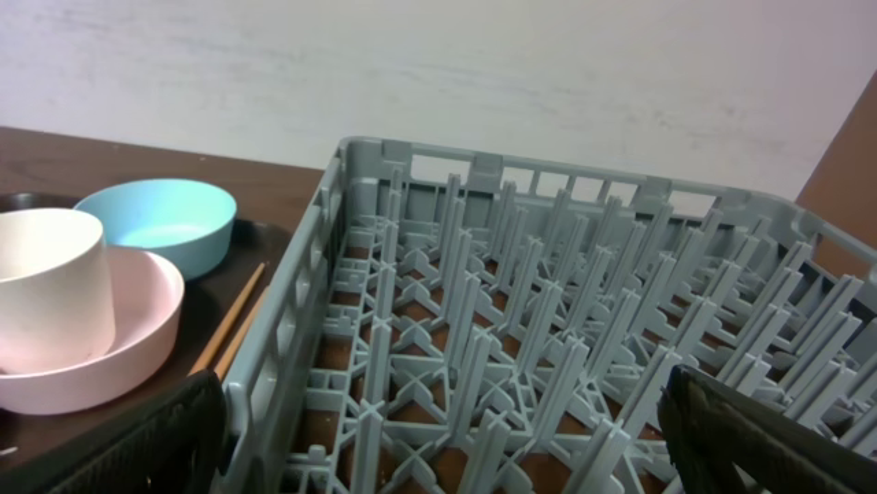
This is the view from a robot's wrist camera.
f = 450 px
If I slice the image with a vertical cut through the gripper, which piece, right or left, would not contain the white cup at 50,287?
right
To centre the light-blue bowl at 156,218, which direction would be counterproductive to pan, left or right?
right
